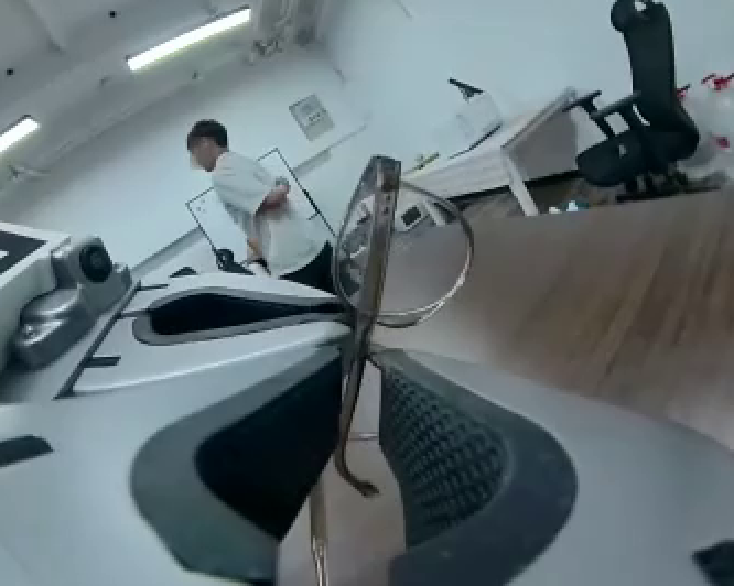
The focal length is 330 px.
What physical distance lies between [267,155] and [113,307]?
3.655 meters

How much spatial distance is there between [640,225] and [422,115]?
3.260 meters

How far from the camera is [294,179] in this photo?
136.40 inches

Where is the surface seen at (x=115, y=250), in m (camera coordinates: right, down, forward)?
(-2.859, -0.329, 3.281)

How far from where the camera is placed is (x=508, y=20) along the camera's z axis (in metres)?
1.732

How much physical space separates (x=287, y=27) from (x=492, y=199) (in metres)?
3.205

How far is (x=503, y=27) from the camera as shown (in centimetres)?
179.7

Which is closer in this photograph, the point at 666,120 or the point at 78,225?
the point at 666,120

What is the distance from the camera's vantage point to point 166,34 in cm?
213.5

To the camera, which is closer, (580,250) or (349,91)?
(580,250)

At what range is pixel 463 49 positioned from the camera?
2.187 meters

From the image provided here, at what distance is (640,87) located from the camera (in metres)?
1.126

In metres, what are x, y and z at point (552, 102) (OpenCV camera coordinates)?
(1.209, -1.139, 1.717)

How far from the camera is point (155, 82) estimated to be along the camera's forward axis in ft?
9.083

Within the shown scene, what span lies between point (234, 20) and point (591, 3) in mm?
2803

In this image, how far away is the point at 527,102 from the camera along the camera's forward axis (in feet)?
6.990

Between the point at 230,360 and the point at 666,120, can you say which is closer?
the point at 230,360

